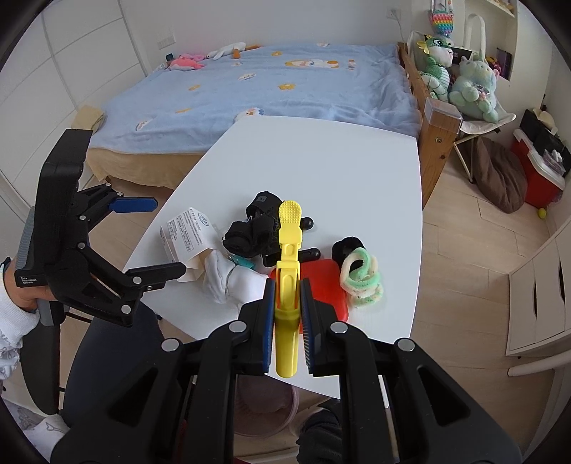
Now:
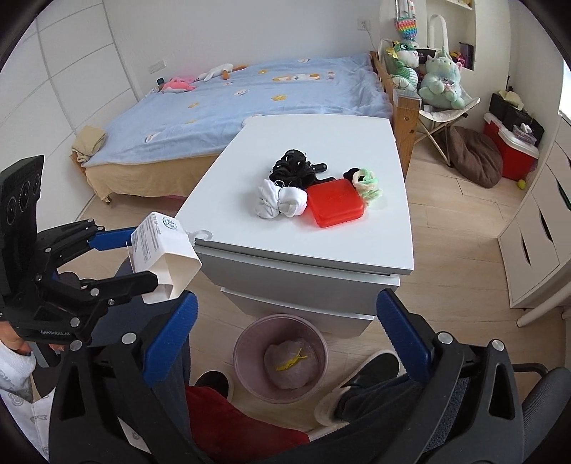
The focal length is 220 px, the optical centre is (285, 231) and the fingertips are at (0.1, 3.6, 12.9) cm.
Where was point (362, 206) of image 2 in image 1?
[346, 317]
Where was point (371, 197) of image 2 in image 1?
[363, 304]
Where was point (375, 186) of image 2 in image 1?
[372, 290]
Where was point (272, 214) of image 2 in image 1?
[220, 301]
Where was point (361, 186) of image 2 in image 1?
[350, 290]
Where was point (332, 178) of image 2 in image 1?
[315, 251]
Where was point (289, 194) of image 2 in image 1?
[239, 288]
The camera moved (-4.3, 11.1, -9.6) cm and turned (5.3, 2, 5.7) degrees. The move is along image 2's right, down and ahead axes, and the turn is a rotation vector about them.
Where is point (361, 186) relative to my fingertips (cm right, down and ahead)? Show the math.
Match in image 1: (350, 290)
Lens distortion: small
With the camera's turn undone = (350, 290) rotated by (-5.3, -2, -5.7) degrees = (350, 305)
Parallax in y = 305 − 186 = 119 px
Pixels from centre = 305 − 231 = 74 px
Depth = (focal length × move down − pixels from centre × move ahead) / parallax = (220 × 11.1 − 74 × (-9.6)) / 119 = (2442 − (-710.4)) / 119 = 3152.4 / 119 = 26.5 cm
Right of the camera ≈ 9.7 cm
Down from the camera ≈ -5.7 cm
Offset = (right, down, depth) − fingertips = (9.7, -5.7, 26.5) − (0.1, 3.6, 12.9) = (9.6, -9.3, 13.6) cm
Would closing now pinch that exact spot? no
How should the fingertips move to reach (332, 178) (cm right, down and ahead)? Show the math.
Match in image 1: (315, 251)
Lens distortion: small
With the camera's turn undone = (315, 251) rotated by (-5.3, -2, -5.7) degrees = (310, 269)
Parallax in y = 269 − 178 = 91 px
Pixels from centre = 269 − 231 = 38 px
Depth = (focal length × move down − pixels from centre × move ahead) / parallax = (220 × 11.1 − 38 × (-9.6)) / 91 = (2442 − (-364.8)) / 91 = 2806.8 / 91 = 30.8 cm
Right of the camera ≈ 6.8 cm
Down from the camera ≈ -7.7 cm
Offset = (right, down, depth) − fingertips = (6.8, -7.7, 30.8) − (0.1, 3.6, 12.9) = (6.7, -11.3, 17.9) cm
Would closing now pinch that exact spot? no
